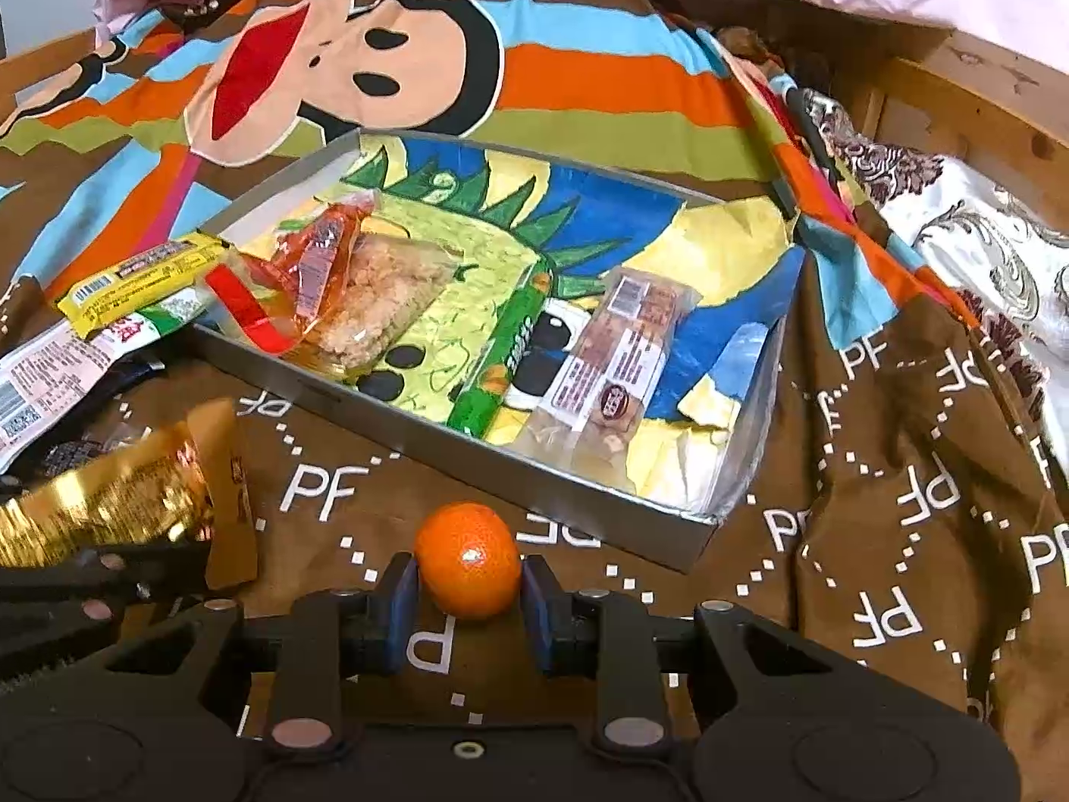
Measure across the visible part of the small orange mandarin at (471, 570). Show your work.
Actual size ≈ 3.2 cm
Endpoints: (449, 504), (487, 618)
Apparent size = √((487 − 449)² + (618 − 504)²) = 120 px
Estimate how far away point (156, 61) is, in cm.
57.4
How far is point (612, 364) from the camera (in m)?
0.230
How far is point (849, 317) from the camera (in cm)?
27.4
